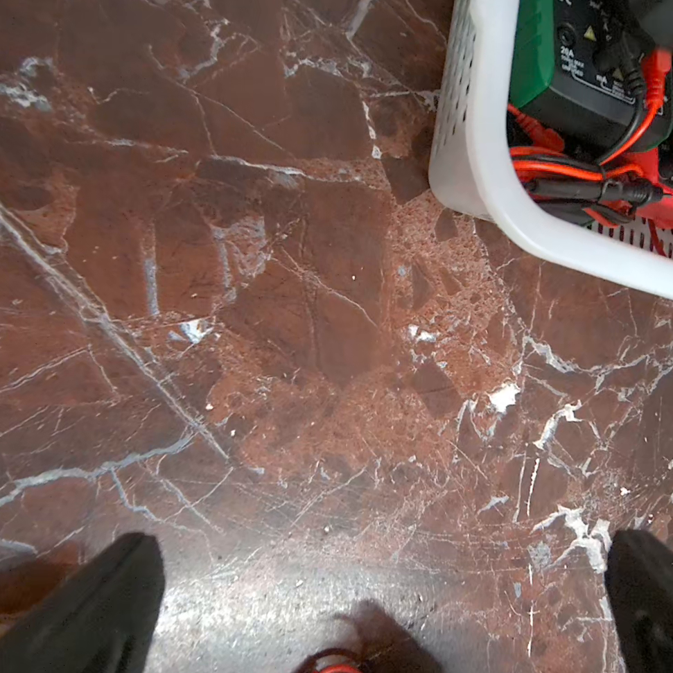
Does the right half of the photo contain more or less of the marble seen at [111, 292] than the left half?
less
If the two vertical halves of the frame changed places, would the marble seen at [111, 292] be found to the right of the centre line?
yes
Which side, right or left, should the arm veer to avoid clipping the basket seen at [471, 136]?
left
